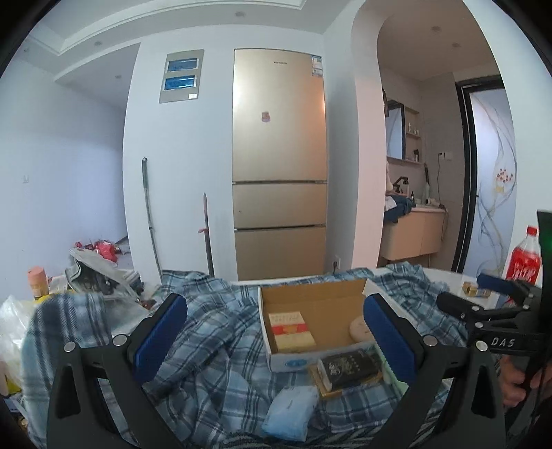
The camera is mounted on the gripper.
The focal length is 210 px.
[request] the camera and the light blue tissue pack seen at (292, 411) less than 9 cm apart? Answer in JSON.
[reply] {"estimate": false}
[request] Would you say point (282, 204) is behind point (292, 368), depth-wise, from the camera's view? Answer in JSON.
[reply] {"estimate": true}
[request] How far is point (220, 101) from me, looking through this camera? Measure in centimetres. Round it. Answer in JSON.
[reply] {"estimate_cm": 136}
